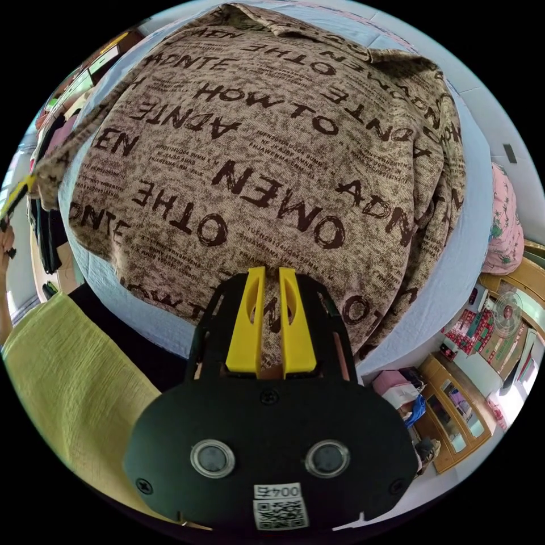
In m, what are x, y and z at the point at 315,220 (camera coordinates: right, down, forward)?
(0.049, -0.063, 0.168)

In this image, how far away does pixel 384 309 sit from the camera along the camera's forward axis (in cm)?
17.6

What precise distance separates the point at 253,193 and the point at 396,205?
0.164m

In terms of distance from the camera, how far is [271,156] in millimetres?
144

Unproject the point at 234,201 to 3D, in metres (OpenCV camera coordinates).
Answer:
(-0.041, -0.082, 0.159)

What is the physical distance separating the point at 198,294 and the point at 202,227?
84 millimetres

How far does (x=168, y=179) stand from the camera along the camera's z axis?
0.476 feet

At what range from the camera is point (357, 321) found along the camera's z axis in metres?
0.186

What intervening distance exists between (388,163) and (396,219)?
2.89 inches

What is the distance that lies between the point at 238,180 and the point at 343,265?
0.509ft

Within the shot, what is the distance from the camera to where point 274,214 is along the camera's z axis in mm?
165

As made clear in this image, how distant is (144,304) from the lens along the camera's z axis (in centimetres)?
20.1

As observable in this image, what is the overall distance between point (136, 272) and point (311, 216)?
239 millimetres

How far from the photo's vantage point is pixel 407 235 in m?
0.141

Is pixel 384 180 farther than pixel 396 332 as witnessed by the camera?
No

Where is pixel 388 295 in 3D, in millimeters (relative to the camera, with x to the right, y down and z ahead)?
(149, 24, 170)

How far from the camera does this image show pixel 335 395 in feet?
0.144

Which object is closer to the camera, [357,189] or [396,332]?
[357,189]

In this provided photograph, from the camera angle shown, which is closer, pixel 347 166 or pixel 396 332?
pixel 347 166

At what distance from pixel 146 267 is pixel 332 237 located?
0.243 m

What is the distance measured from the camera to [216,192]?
155 millimetres
